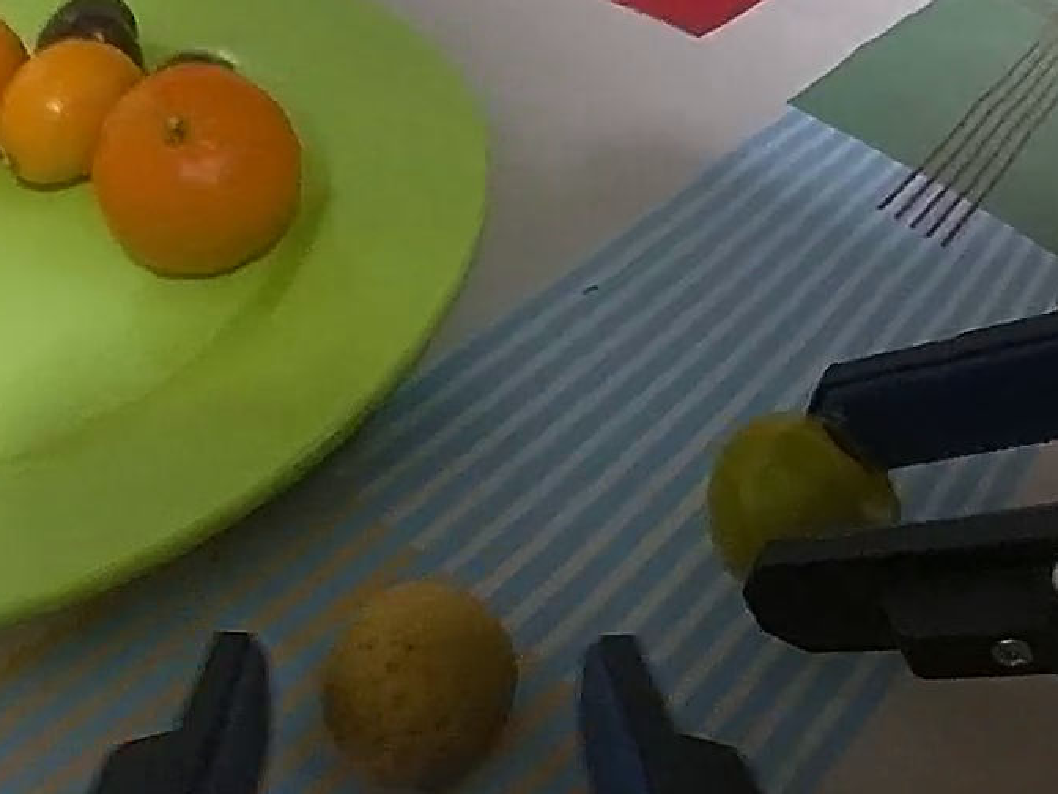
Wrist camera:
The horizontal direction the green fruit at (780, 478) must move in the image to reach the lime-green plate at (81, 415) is left.
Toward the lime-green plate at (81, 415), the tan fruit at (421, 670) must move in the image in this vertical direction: up.
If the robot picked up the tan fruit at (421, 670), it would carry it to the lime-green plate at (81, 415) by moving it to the left in the frame.
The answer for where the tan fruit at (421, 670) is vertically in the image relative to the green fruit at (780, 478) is down.
